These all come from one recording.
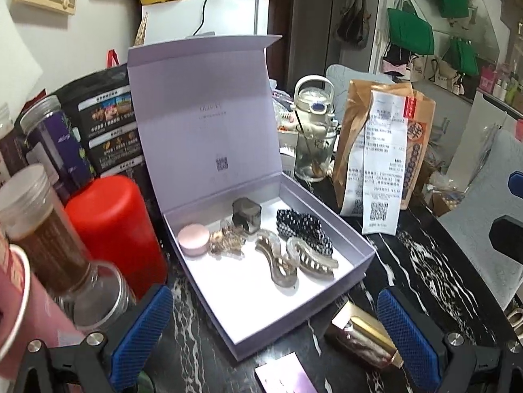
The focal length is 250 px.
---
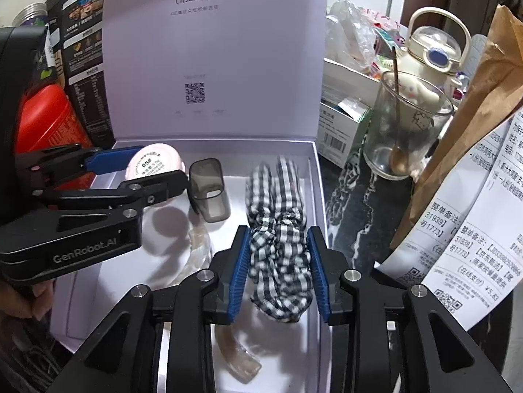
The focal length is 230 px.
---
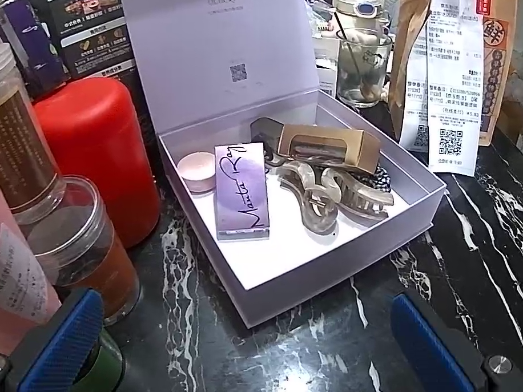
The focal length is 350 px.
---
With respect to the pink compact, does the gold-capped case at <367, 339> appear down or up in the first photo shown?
down
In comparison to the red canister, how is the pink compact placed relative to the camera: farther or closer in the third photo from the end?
farther
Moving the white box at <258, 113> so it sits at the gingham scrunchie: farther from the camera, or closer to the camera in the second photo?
closer
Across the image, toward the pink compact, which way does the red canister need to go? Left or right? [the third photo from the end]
right
